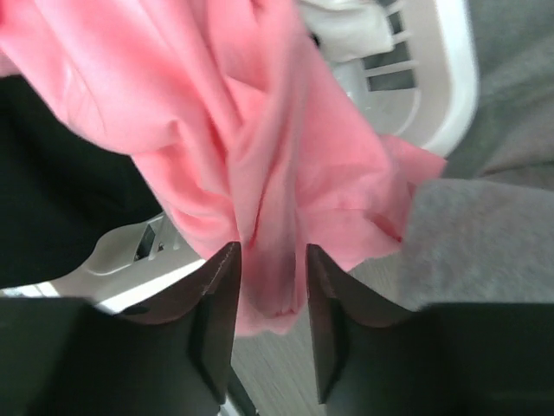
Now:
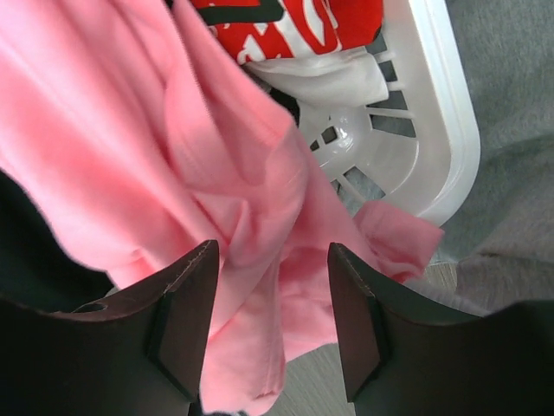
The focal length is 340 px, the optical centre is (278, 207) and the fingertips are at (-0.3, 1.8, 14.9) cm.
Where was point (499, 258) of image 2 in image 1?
[498, 174]
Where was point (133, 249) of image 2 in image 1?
[170, 119]
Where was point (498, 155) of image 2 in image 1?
[488, 103]
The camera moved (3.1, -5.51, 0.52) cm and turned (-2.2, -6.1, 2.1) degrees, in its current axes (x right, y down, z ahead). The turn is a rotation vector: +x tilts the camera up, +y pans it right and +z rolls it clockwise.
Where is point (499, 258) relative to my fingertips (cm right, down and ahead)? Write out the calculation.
Match in image 1: (498, 174)
Lens distortion: small
Corrected for the turn = (498, 174) rotated by (2.2, 6.1, -2.1) degrees = (553, 148)
Disparity in y = 148 - 258 = -110 px
Pixels from centre = 148 - 207 = -59 px
Depth = (focal length * move down - pixels from centre * move ahead) / disparity = (340 * (-5.51) - (-59) * 0.52) / (-110) = (-1873.4 - (-30.68)) / (-110) = -1842.72 / (-110) = 16.8 cm
Right of the camera = (x - centre x) * depth / focal length = (499 - 278) * 16.8 / 340 = 10.9 cm
Down from the camera = (y - centre y) * depth / focal length = (258 - 207) * 16.8 / 340 = 2.5 cm
Offset = (right, down, depth) - fingertips = (10.9, 2.5, 16.8) - (-0.3, 1.8, 14.9) = (11.2, 0.7, 1.9) cm
Between the fingers? no
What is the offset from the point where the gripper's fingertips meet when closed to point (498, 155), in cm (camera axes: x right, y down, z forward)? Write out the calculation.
Match in image 1: (488, 103)
Lens distortion: small
Corrected for the turn = (488, 103) rotated by (2.2, 6.1, -2.1) degrees = (540, 71)
Disparity in y = 71 - 155 = -84 px
Pixels from centre = 71 - 207 = -136 px
Depth = (focal length * move down - pixels from centre * move ahead) / disparity = (340 * (-5.51) - (-136) * 0.52) / (-84) = (-1873.4 - (-70.72)) / (-84) = -1802.68 / (-84) = 21.5 cm
Right of the camera ≈ 14.1 cm
Down from the camera ≈ -3.3 cm
Offset = (right, down, depth) - fingertips = (14.1, -3.3, 21.5) - (-0.3, 1.8, 14.9) = (14.4, -5.1, 6.6) cm
Between the fingers? no
